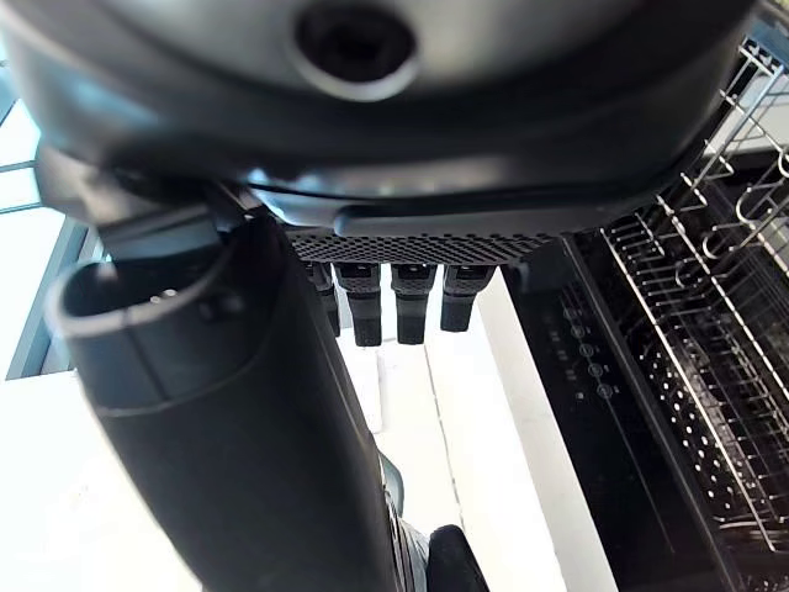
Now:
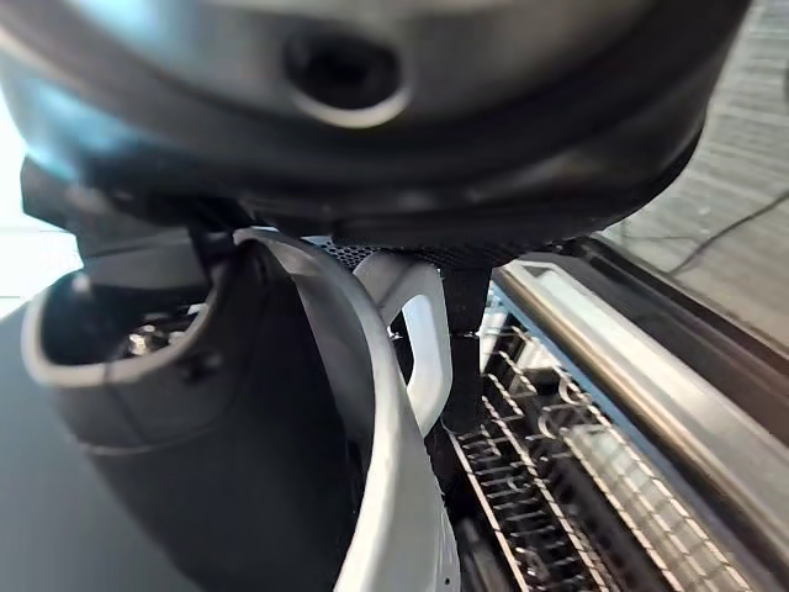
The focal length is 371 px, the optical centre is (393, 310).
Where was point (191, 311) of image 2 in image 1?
moved
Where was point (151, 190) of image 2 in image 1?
on the gripper
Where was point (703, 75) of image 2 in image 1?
on the gripper
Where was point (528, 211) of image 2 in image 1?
on the gripper
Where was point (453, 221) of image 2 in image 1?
on the gripper
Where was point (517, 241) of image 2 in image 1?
on the gripper
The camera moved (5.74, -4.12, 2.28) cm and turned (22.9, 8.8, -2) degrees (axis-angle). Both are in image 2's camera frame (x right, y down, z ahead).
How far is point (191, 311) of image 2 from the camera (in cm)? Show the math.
Same point in image 1: it moved, so can't triangulate
Depth by eye ≈ 5.5 cm
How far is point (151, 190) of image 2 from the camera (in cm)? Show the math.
Same point in image 1: it moves with the camera, so can't triangulate
Depth by eye ≈ 5.4 cm
